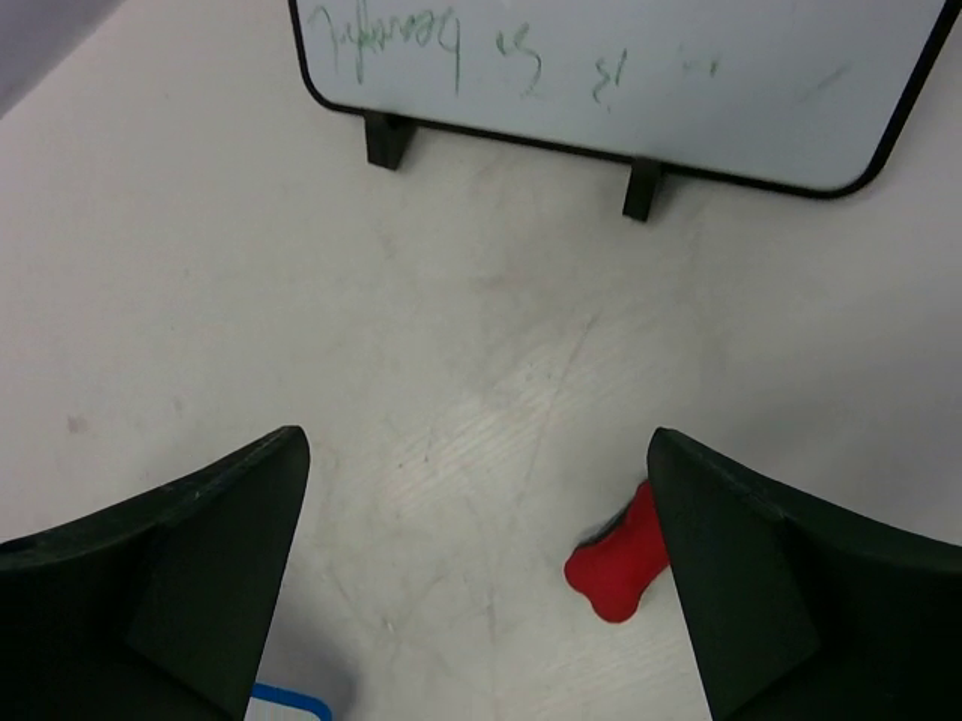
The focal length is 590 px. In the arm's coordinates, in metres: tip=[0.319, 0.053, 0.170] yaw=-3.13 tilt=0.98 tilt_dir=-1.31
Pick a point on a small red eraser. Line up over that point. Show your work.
Small red eraser: at (612, 570)
Spot straight below the gripper: (581, 414)
Error right in the image ≈ 0.018 m
Error up in the image ≈ -0.072 m
Image right, in the arm's axes = (cos(yaw), sin(yaw)) = (cos(-3.13), sin(-3.13)) = (-1.000, -0.012)
Image up, in the arm's axes = (-sin(yaw), cos(yaw)) = (0.012, -1.000)
Move = error right × image right + error up × image up = 0.018 × (-1.000, -0.012) + (-0.072) × (0.012, -1.000) = (-0.019, 0.072) m
Target = tip + move = (0.319, 0.053) + (-0.019, 0.072) = (0.300, 0.125) m
Distance to move = √((-0.019)² + 0.072²) = 0.074 m
Lined up already (within 0.02 m)? 0.074 ≥ 0.02, so no
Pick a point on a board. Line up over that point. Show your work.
Board: at (789, 96)
Spot straight below the gripper: (581, 414)
Error right in the image ≈ 0.097 m
Error up in the image ≈ 0.134 m
Image right, in the arm's axes = (cos(yaw), sin(yaw)) = (cos(-3.13), sin(-3.13)) = (-1.000, -0.012)
Image up, in the arm's axes = (-sin(yaw), cos(yaw)) = (0.012, -1.000)
Move = error right × image right + error up × image up = 0.097 × (-1.000, -0.012) + 0.134 × (0.012, -1.000) = (-0.095, -0.135) m
Target = tip + move = (0.319, 0.053) + (-0.095, -0.135) = (0.224, -0.082) m
Distance to move = √((-0.095)² + (-0.135)²) = 0.165 m
Lined up already (within 0.02 m)? 0.165 ≥ 0.02, so no
